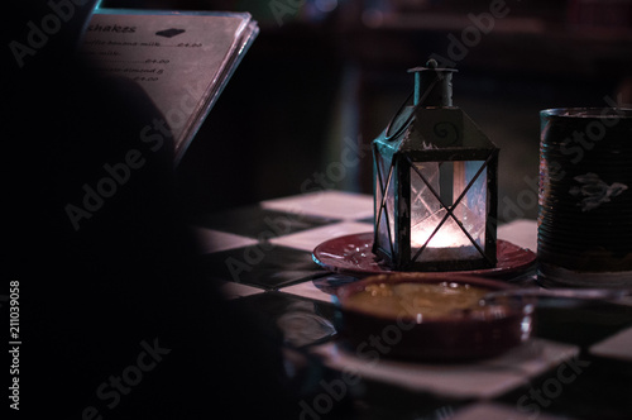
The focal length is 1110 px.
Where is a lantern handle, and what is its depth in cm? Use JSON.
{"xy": [410, 117], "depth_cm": 87.9}
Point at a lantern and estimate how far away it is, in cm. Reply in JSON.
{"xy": [435, 184], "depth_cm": 87.6}
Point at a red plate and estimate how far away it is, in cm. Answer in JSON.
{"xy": [368, 265], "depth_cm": 91.6}
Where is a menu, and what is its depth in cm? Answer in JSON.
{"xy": [171, 58], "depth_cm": 93.0}
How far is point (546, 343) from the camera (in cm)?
76.8
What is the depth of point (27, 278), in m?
0.753
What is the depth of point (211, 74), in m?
0.921
